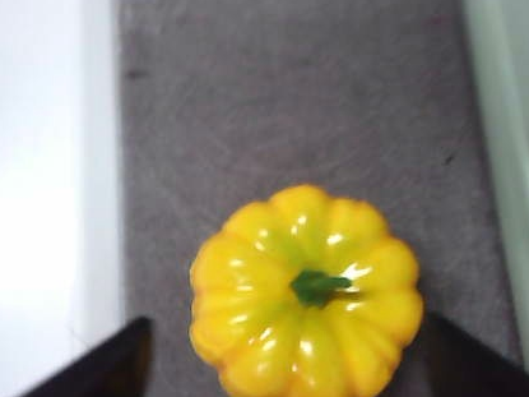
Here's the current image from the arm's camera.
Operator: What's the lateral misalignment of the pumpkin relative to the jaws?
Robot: 5 mm right
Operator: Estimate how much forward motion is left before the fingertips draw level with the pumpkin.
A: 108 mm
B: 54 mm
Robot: B
